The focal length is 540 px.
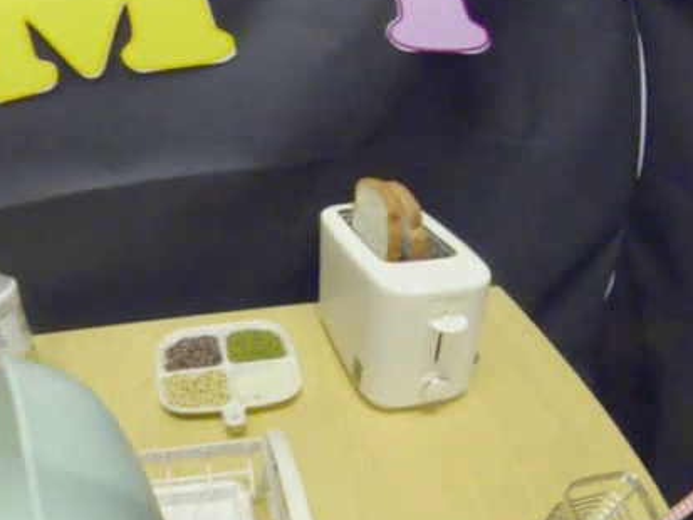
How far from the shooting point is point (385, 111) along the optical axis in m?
0.758

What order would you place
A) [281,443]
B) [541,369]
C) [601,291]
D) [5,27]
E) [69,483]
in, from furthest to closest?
1. [601,291]
2. [541,369]
3. [5,27]
4. [281,443]
5. [69,483]

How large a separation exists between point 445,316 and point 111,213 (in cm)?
45.9

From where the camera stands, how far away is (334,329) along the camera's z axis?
27.00 inches

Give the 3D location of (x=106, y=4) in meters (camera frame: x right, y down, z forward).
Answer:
(-0.253, -0.392, 0.567)

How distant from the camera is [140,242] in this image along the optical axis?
72.0cm

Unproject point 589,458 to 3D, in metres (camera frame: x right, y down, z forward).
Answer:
(0.299, 0.226, 0.537)

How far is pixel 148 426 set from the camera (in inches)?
20.44

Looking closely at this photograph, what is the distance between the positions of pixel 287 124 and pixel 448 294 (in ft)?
1.160

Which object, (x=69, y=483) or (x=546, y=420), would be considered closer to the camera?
(x=69, y=483)

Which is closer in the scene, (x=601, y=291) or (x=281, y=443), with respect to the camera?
(x=281, y=443)

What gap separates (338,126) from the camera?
2.445ft

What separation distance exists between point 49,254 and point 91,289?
0.088 meters

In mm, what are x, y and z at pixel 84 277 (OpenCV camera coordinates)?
(-369, 20, 710)

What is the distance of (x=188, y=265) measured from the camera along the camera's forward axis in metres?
0.760

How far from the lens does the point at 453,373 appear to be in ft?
1.895

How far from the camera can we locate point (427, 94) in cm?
76.6

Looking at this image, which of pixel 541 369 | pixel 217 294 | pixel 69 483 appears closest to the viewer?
pixel 69 483

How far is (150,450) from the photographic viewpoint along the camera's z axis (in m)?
0.484

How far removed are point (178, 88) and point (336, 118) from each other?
0.707ft

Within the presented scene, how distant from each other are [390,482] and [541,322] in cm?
68.0

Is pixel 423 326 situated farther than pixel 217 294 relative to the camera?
No

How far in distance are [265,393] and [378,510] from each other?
205 millimetres
